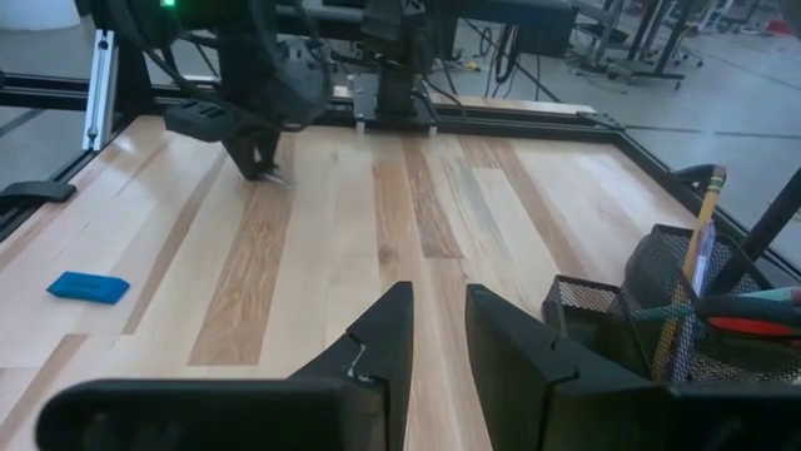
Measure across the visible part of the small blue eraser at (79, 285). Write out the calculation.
Real size ≈ 5.1 cm
Endpoints: (54, 282), (124, 292)
Size in pixels = √((124 − 54)² + (292 − 282)²) = 71 px
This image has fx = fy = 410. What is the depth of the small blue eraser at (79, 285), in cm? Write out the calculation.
Distance from the camera = focal length × real size / size in pixels = 410 × 5.1 / 71 = 29.5 cm
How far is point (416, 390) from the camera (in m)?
0.275
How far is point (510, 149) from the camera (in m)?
0.602
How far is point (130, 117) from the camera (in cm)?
54.8
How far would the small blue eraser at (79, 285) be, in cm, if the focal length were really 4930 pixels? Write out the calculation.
Distance from the camera = focal length × real size / size in pixels = 4930 × 5.1 / 71 = 354.1 cm
